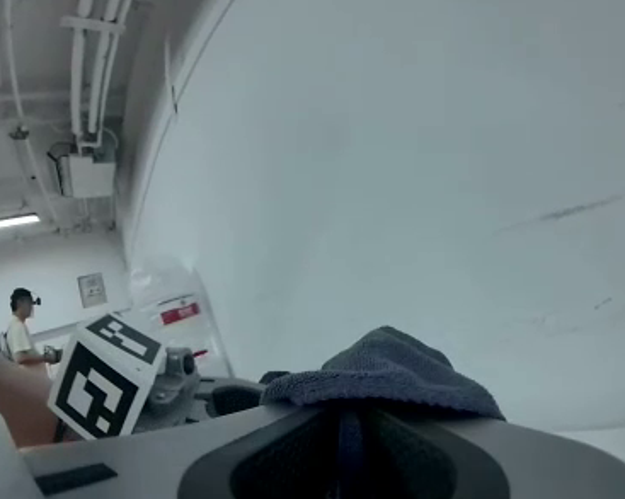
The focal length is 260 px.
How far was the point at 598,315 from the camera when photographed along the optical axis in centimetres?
19.7

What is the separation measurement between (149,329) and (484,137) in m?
1.362

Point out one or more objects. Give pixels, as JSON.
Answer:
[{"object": "dark blue cloth", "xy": [382, 368]}]

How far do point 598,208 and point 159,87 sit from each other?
2220mm

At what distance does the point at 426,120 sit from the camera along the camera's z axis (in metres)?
0.356

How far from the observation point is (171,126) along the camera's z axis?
4.388 ft

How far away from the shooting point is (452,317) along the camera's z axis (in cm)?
36.1

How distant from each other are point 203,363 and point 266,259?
714 millimetres

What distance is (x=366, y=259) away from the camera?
0.479 m

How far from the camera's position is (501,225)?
0.293 meters

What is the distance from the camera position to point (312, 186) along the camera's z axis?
1.860 ft

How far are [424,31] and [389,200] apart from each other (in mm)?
300

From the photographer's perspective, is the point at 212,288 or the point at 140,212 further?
the point at 140,212

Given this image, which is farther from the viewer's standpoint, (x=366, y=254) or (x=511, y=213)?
(x=366, y=254)

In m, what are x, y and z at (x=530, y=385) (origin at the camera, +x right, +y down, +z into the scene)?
(0.314, 0.204, 0.266)

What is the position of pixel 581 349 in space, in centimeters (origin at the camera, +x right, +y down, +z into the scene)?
(34.9, 13.4, 21.3)

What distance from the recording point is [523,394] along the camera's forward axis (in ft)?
0.896

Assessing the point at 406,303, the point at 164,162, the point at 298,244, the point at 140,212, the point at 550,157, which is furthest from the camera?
the point at 140,212
